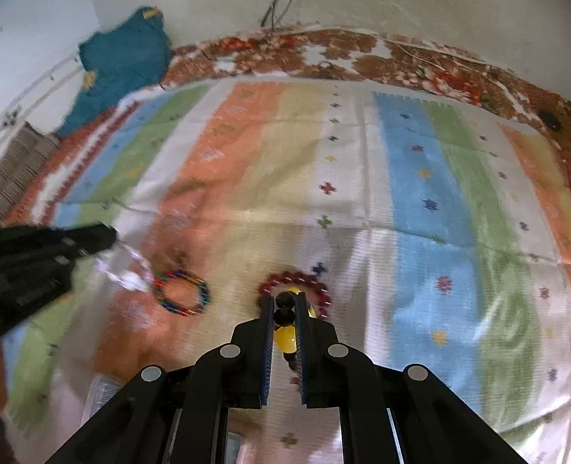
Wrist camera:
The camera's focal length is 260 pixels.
Assess if pixel (296, 59) is at a larger distance from the camera than pixel (465, 218). True or false?
True.
Which of pixel (433, 125) and pixel (259, 38) is at the greater distance from the camera?
Pixel (259, 38).
I need the actual distance from pixel (176, 228) to pixel (433, 125), not the on-screen one. Roughly is fine.
Approximately 49 cm.
Depth estimate for pixel (141, 353), please. Roughly is fine.
Approximately 22 cm.
Do you think pixel (156, 86) or pixel (176, 228) is closer to the camera?
Pixel (176, 228).
